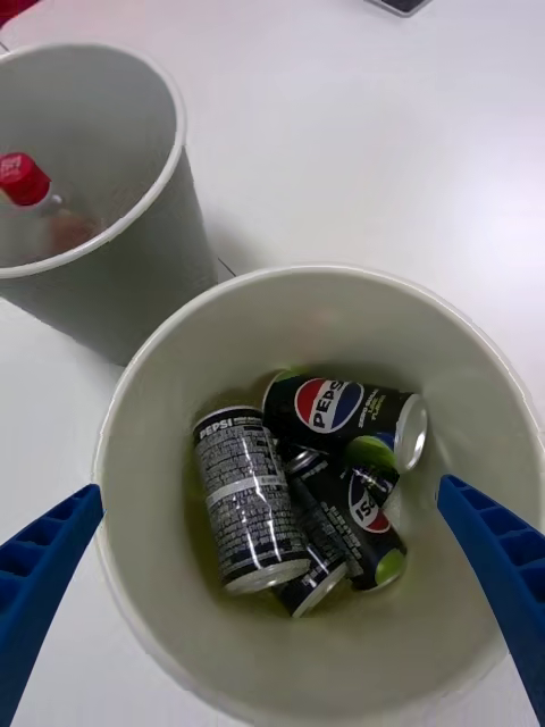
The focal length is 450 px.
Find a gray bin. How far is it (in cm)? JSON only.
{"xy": [136, 261], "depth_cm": 30.7}
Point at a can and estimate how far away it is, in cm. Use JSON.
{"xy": [245, 487], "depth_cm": 26.7}
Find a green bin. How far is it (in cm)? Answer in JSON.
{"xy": [476, 376], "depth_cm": 22.9}
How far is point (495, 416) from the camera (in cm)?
22.5
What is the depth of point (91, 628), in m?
0.389
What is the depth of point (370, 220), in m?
0.512
